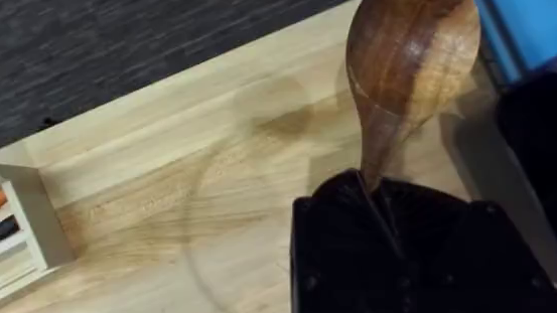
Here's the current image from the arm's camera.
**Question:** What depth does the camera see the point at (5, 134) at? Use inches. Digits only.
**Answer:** 53.3

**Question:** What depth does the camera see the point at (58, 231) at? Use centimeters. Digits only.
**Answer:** 39.2

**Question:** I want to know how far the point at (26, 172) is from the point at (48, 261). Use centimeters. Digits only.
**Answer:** 10.2

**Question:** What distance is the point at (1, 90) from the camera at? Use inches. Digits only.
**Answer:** 55.6

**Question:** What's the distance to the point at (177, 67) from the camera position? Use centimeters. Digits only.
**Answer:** 133.2

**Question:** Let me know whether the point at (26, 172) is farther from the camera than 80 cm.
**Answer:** no

